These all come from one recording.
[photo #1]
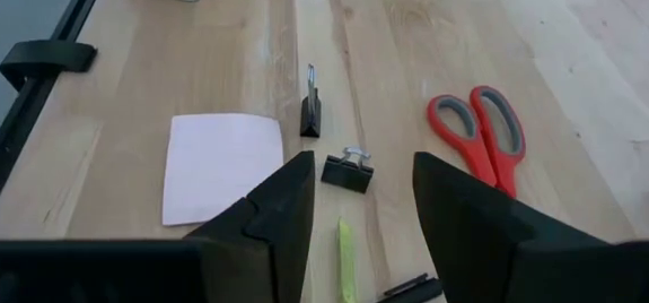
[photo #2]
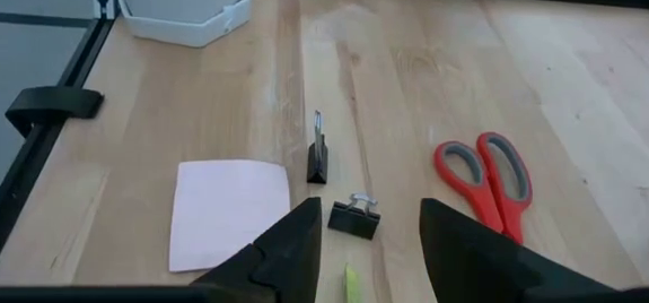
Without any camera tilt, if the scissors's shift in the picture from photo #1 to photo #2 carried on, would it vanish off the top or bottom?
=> bottom
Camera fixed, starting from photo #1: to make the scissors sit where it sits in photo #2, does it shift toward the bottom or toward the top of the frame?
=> toward the bottom
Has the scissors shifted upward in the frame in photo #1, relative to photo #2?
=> yes
